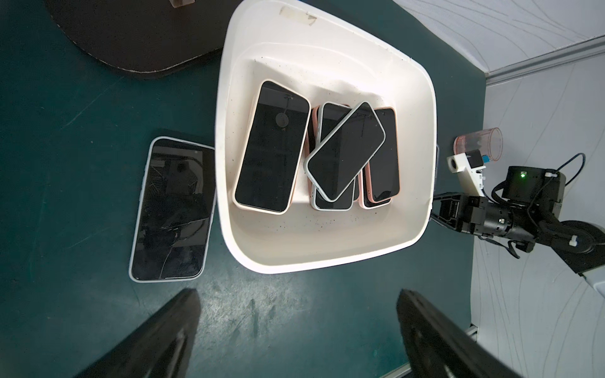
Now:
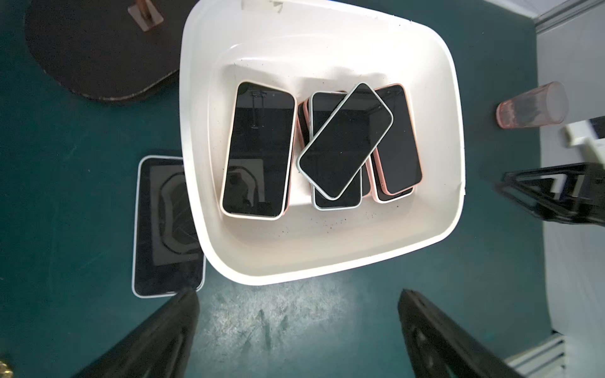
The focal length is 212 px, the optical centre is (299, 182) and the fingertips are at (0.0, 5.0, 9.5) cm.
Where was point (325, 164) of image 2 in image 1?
[328, 169]
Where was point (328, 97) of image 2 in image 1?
[336, 108]
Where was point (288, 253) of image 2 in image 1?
[286, 247]
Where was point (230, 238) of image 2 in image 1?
[236, 227]
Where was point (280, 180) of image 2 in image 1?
[286, 178]
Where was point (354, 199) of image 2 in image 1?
[346, 203]
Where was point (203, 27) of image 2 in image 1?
[244, 23]
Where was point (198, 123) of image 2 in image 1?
[224, 113]
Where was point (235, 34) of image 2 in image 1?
[265, 33]
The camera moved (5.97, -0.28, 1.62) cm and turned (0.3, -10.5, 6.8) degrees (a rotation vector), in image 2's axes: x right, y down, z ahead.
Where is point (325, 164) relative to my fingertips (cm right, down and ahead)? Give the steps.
Match in image 1: (328, 169)
Lens distortion: small
Without the rotation = (328, 169) rotated by (-0.3, 10.5, -6.8) degrees = (367, 164)
Shift in x = 367 − 325 = 42 px
Pixels from centre = 367 − 299 = 68 px
Depth = (focal length × move right − pixels from centre × move ahead) / shift = (212 × 5.97 − 68 × 1.62) / 42 = (1265.64 − 110.16) / 42 = 1155.48 / 42 = 27.5 cm
Right of the camera ≈ 3.5 cm
Down from the camera ≈ -2.2 cm
Offset = (right, down, depth) − fingertips = (3.5, -2.2, 27.5) − (0.0, 5.0, 9.5) = (3.5, -7.2, 18.0) cm
Between the fingers? no
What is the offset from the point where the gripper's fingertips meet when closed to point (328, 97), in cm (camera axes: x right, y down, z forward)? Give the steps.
Match in image 1: (336, 108)
Lens distortion: small
Without the rotation = (336, 108) rotated by (-0.3, 10.5, -6.8) degrees = (368, 99)
Shift in x = 368 − 328 = 40 px
Pixels from centre = 368 − 299 = 69 px
Depth = (focal length × move right − pixels from centre × move ahead) / shift = (212 × 5.97 − 69 × 1.62) / 40 = (1265.64 − 111.78) / 40 = 1153.86 / 40 = 28.8 cm
Right of the camera ≈ 4.1 cm
Down from the camera ≈ -10.8 cm
Offset = (right, down, depth) − fingertips = (4.1, -10.8, 28.8) − (0.0, 5.0, 9.5) = (4.1, -15.8, 19.3) cm
Between the fingers? no
